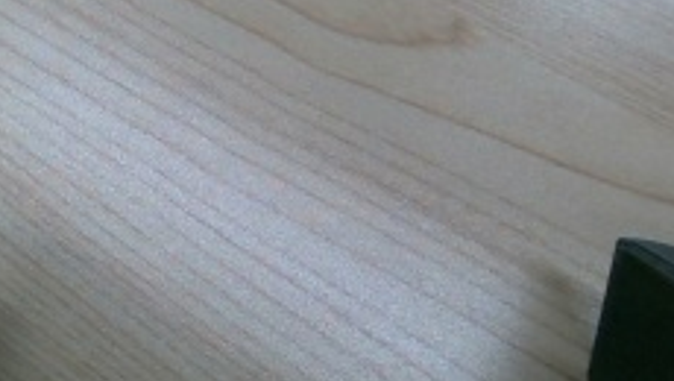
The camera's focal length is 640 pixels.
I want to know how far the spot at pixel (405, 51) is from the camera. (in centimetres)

11.5 cm or so.

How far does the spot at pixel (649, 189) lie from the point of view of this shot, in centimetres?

That's 11.3 cm.

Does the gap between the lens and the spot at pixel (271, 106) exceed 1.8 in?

Yes

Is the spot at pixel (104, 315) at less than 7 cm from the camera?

No

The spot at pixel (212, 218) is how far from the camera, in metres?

I'd estimate 0.100 m.

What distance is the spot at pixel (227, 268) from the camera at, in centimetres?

Roughly 9.8 cm.

